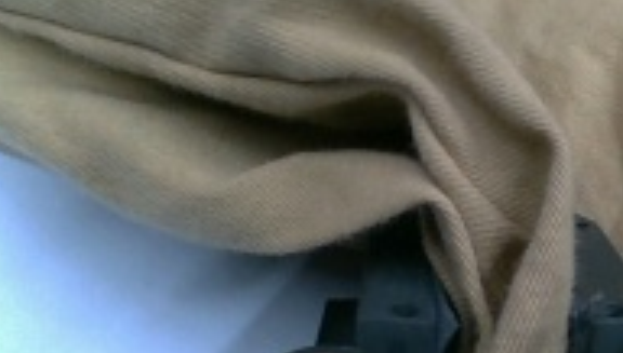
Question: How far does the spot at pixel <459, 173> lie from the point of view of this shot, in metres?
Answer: 0.089 metres

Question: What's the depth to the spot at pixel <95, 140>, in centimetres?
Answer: 9.1 centimetres

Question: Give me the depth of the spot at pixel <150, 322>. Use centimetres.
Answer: 10.8 centimetres

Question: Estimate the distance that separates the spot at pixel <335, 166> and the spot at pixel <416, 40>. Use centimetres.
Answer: 1.9 centimetres

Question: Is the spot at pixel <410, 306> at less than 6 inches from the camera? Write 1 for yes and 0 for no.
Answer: 1

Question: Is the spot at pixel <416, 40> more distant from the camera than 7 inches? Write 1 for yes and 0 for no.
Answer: 0

